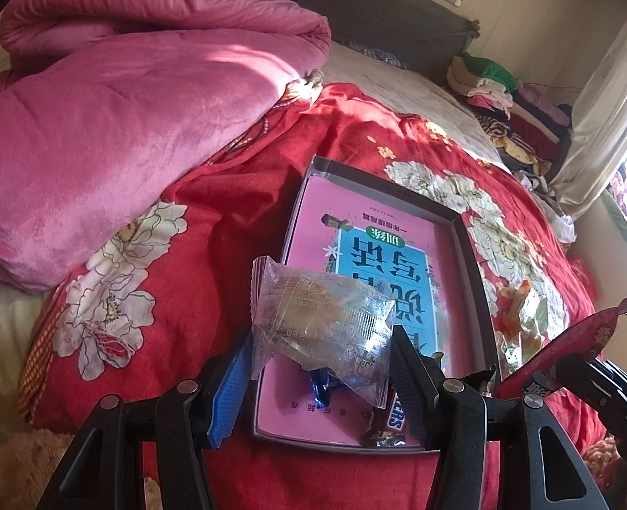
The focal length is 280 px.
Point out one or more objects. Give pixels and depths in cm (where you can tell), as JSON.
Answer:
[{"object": "clear packet", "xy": [322, 316]}, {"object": "pink book", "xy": [374, 238], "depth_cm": 31.8}, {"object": "pink quilt", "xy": [100, 128], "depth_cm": 16.4}, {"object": "box", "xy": [474, 265], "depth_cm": 30.8}]

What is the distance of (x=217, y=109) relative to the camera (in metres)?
0.297

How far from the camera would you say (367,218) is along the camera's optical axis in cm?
33.3

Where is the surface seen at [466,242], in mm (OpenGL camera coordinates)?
(202, 17, -334)

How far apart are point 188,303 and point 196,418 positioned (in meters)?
0.162

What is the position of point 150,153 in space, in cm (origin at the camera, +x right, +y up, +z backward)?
(-14.9, 9.2, -21.5)

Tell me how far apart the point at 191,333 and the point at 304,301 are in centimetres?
13.6

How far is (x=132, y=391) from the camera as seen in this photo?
0.152 m

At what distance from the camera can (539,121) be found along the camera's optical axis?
1.257m

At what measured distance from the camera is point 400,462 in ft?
0.576

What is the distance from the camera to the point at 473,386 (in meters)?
0.185

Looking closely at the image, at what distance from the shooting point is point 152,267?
222 millimetres

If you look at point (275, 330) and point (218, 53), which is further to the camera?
point (218, 53)

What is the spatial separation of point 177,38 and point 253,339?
54.4 centimetres

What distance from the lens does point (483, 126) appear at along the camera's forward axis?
4.373 ft

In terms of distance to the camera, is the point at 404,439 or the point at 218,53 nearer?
the point at 404,439

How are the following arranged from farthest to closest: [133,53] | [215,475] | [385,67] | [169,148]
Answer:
[385,67] → [133,53] → [169,148] → [215,475]

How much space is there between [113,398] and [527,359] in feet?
1.335
